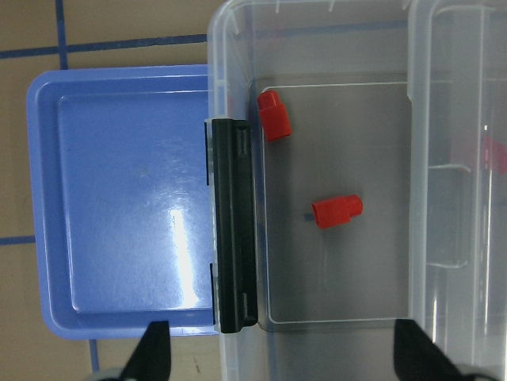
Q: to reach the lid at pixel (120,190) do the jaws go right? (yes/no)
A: no
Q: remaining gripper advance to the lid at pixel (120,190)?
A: 31.8 cm
